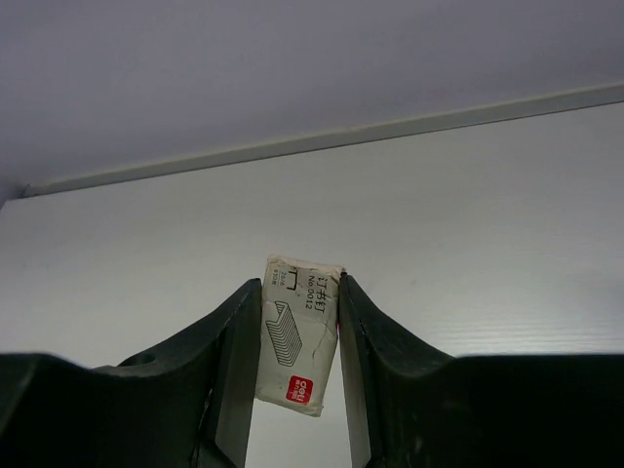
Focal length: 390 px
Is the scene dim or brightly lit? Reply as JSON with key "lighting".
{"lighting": "dim"}

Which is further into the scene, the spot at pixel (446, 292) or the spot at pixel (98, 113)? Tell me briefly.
The more distant is the spot at pixel (98, 113).

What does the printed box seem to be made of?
It seems to be made of thin cardboard.

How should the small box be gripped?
Hold it gently by its sides so that it doesn't get crushed.

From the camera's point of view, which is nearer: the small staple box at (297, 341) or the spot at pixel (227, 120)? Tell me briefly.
I'd say the small staple box at (297, 341).

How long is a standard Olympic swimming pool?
A standard Olympic swimming pool is 50 metres long.

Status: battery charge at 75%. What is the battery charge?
The battery charge is 75%.

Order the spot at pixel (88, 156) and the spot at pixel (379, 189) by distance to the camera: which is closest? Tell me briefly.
The spot at pixel (379, 189).

